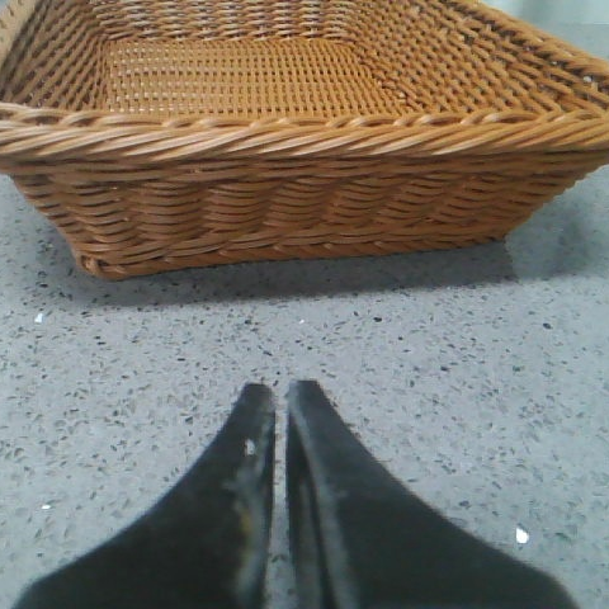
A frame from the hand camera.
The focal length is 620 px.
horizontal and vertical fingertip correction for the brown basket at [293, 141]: 0.2 inches to the right; 1.8 inches up.
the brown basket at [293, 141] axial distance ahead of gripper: 3.2 inches.
